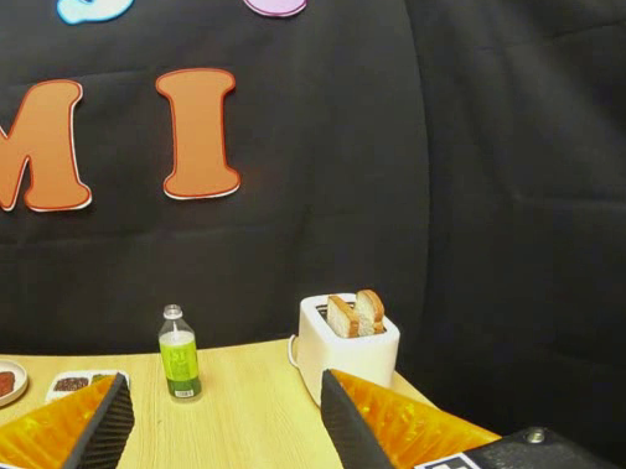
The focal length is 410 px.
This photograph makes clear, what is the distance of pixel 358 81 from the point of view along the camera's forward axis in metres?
0.88

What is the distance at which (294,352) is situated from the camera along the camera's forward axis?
81.1cm

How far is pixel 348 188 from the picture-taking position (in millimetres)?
925

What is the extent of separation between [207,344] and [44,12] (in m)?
0.98

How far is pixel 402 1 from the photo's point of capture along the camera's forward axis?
882mm

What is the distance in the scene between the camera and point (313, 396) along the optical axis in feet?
2.02

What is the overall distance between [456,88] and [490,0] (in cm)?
27.0

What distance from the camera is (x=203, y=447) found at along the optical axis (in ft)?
1.63

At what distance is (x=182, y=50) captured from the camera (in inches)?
28.67

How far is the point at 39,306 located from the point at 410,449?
919 mm

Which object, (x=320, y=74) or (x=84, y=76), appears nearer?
(x=84, y=76)

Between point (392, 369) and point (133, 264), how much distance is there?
1.912 feet

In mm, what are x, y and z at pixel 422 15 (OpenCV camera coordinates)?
(329, -634, 872)

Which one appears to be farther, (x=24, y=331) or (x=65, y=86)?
(x=24, y=331)

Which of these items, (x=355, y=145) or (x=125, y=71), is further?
(x=355, y=145)

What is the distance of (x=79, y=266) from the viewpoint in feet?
2.47

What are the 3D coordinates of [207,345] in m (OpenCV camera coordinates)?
(-0.241, 0.310, 0.896)

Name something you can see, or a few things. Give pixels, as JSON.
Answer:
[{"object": "green-labelled clear bottle", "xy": [179, 354]}]
